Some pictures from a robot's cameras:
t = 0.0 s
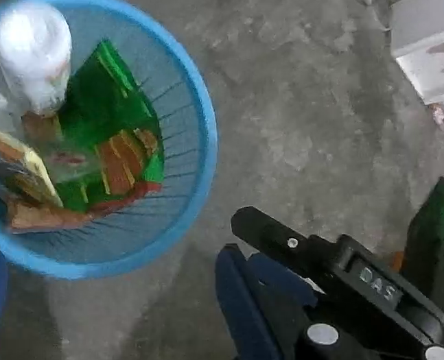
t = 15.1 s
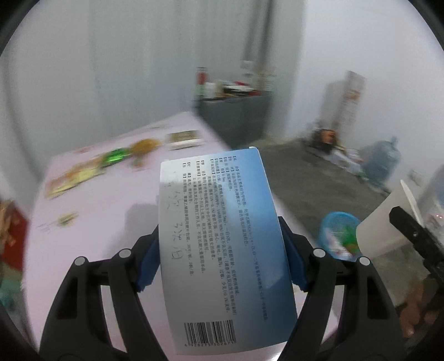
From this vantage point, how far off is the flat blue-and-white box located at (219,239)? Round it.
0.09 meters
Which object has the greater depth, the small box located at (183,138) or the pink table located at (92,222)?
the small box
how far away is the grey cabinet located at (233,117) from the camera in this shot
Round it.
1.09 meters
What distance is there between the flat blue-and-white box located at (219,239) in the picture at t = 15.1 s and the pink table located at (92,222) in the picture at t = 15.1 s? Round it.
0.30 meters
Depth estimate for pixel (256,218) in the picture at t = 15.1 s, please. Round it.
0.09 meters
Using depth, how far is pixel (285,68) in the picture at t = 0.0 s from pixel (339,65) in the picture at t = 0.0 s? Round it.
0.21 meters
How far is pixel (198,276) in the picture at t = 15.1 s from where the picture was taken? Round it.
0.08 meters
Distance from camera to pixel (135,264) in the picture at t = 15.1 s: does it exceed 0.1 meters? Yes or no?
no
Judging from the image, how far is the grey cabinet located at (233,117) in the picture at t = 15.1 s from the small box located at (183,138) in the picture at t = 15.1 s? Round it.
0.75 meters
